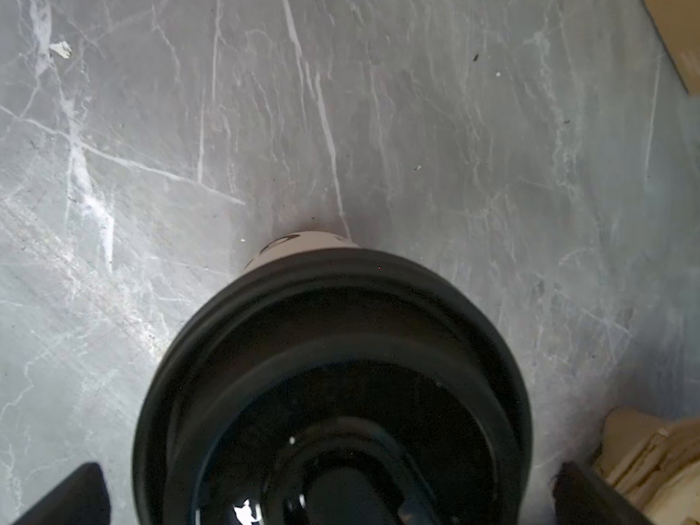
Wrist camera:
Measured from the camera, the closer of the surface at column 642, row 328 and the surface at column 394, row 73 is the surface at column 394, row 73.
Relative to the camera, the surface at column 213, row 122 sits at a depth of 0.186 meters.
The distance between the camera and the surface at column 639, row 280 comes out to 0.236 meters.
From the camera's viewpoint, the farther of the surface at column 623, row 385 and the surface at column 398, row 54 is the surface at column 623, row 385.
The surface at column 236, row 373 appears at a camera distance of 0.085 meters.
